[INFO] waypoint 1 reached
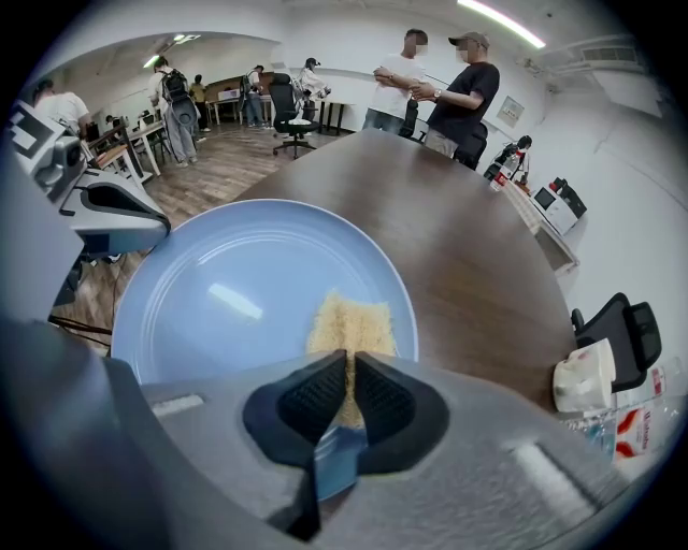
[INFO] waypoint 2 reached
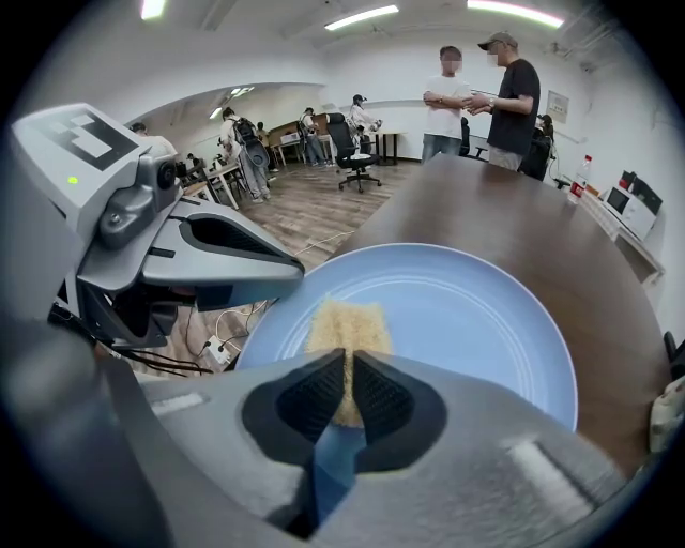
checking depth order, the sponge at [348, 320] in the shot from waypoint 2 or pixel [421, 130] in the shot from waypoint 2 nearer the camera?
The sponge at [348, 320] in the shot from waypoint 2.
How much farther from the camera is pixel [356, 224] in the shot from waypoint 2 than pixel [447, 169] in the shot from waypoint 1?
117 centimeters.
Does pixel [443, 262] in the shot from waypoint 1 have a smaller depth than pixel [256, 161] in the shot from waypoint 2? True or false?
True.
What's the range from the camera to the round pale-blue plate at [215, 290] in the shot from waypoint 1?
About 13 centimeters.
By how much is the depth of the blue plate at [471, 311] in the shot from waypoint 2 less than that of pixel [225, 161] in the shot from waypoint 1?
159 centimeters.
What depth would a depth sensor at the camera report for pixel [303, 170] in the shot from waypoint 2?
About 374 centimeters.
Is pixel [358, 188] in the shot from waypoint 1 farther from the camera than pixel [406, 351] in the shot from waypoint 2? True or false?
True.
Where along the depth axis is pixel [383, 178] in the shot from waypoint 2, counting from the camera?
About 265 centimeters.
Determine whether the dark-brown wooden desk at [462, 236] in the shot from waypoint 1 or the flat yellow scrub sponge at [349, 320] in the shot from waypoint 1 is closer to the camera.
The flat yellow scrub sponge.
